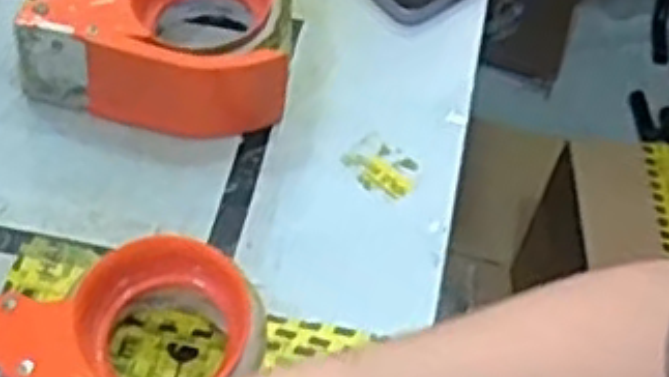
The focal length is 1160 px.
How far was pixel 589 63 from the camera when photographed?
1694 millimetres

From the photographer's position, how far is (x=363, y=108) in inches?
25.34

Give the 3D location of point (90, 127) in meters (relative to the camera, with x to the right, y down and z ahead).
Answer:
(-0.135, -0.034, 0.631)

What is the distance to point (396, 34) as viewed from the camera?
26.70 inches

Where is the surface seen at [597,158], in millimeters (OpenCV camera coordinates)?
(256, -30, 1189)

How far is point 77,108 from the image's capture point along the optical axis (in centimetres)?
63.3

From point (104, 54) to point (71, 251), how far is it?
10.7 centimetres

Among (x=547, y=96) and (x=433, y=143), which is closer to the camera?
(x=433, y=143)

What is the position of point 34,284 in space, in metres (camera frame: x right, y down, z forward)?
(-0.153, 0.049, 0.578)

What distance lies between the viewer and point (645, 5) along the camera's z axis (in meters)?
1.695

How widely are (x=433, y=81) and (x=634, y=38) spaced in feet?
3.647

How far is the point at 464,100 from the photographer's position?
2.157 ft

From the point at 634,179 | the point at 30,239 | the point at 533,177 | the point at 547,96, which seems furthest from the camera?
the point at 547,96

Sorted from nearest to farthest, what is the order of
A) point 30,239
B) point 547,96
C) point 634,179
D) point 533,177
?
1. point 30,239
2. point 634,179
3. point 533,177
4. point 547,96

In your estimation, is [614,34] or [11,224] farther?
[614,34]

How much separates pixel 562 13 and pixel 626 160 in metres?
0.517

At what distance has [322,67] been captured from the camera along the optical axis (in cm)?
66.0

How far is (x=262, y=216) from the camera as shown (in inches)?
23.81

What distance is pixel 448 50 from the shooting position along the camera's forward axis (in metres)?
0.673

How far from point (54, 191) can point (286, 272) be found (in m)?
0.131

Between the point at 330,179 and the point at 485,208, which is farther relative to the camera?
the point at 485,208

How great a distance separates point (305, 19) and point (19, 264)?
0.226 meters

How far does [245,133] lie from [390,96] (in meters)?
0.083
